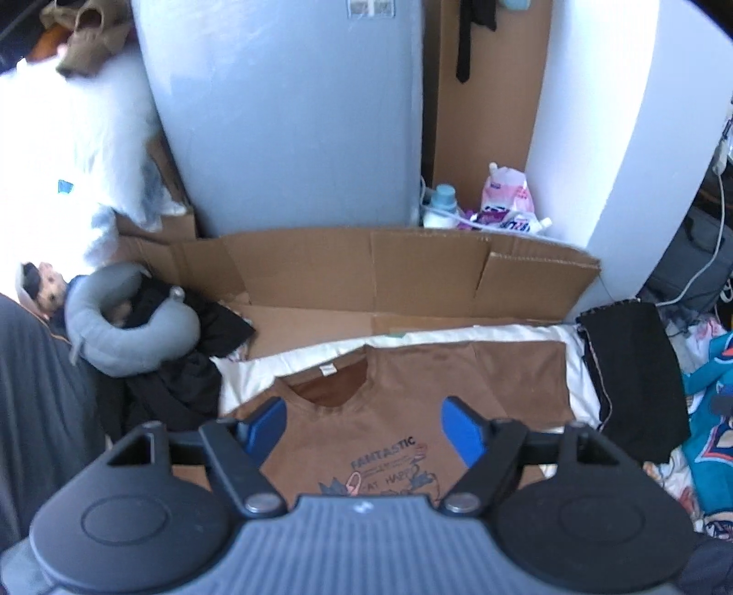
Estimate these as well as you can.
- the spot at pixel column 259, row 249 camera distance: 620 millimeters
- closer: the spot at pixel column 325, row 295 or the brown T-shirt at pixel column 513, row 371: the brown T-shirt at pixel column 513, row 371
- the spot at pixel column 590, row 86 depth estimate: 374 millimeters
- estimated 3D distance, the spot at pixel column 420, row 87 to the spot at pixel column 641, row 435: 658 millimeters
